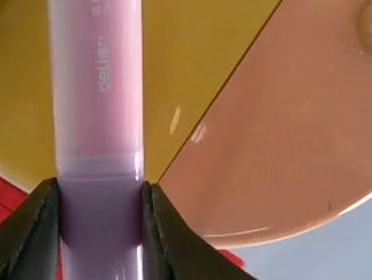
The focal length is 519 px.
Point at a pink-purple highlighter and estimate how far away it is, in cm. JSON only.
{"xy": [92, 45], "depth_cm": 12.5}
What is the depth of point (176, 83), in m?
0.170
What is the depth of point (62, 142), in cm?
13.2
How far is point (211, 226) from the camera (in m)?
0.183
